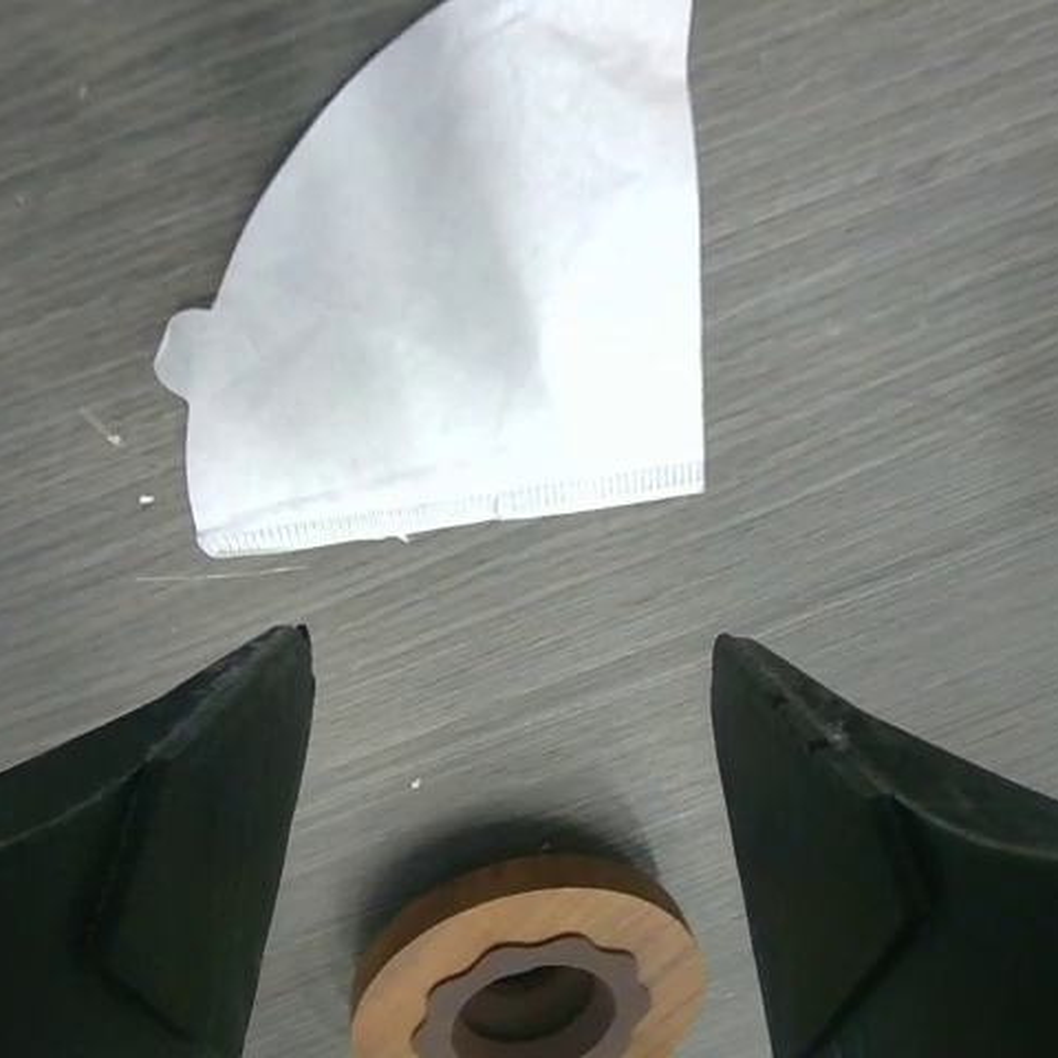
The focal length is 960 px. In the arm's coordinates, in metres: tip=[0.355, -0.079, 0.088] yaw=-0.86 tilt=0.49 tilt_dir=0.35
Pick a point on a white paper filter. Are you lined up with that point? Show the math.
White paper filter: at (430, 369)
Where the gripper would land: (453, 485)
Error right in the picture ≈ -0.005 m
Error up in the picture ≈ 0.027 m
Picture right, in the arm's axes = (cos(yaw), sin(yaw)) = (cos(-0.86), sin(-0.86)) = (0.652, -0.758)
Picture up, in the arm's axes = (-sin(yaw), cos(yaw)) = (0.758, 0.652)
Move = error right × picture right + error up × picture up = -0.005 × (0.652, -0.758) + 0.027 × (0.758, 0.652) = (0.017, 0.021) m
Goal = tip + move = (0.355, -0.079) + (0.017, 0.021) = (0.372, -0.058) m
Distance to move = √(0.017² + 0.021²) = 0.027 m
Lined up (within 0.02 m)? 0.027 ≥ 0.02, so no
